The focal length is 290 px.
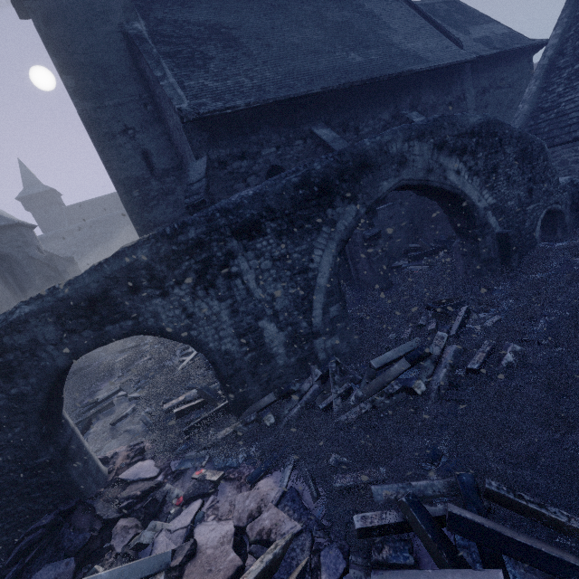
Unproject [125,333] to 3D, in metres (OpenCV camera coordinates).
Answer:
(-2.89, 0.77, 5.09)

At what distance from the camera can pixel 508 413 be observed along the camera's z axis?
4305mm

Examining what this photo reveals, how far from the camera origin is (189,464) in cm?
576

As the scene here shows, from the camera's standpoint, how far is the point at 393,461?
4.12 metres

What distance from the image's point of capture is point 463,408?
4.85 meters

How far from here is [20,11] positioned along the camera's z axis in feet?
35.4

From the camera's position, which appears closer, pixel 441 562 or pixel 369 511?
pixel 441 562

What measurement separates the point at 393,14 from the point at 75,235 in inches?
1295

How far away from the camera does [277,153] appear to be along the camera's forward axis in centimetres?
979

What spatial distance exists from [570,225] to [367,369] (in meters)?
8.78

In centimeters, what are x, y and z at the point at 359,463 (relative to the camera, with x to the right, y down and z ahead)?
(103, 256, 425)

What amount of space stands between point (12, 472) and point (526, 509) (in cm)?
743

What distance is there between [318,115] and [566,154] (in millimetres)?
9585

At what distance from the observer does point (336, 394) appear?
227 inches

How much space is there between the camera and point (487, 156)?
297 inches

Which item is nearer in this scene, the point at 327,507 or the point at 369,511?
the point at 369,511

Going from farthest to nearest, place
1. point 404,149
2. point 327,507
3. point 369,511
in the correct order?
point 404,149 → point 327,507 → point 369,511

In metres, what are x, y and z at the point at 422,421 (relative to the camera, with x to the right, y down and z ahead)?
(2.18, 2.17, 4.77)

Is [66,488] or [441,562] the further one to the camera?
[66,488]

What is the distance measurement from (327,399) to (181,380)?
17.2ft

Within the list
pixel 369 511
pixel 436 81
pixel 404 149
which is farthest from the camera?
pixel 436 81

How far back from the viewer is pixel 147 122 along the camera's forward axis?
1016 cm

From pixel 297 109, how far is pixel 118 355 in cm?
1327
